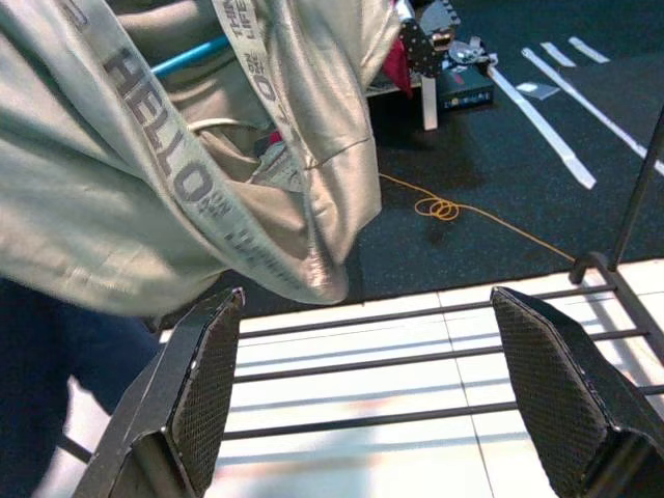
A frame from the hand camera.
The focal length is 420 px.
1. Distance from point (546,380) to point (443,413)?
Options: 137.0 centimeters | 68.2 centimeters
68.2 centimeters
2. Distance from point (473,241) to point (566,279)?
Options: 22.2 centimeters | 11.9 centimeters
22.2 centimeters
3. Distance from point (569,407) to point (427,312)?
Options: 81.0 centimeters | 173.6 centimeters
81.0 centimeters
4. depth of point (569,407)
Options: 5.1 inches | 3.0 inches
3.0 inches
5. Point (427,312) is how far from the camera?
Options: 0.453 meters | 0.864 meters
0.864 meters
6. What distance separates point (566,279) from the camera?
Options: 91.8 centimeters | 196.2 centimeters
91.8 centimeters
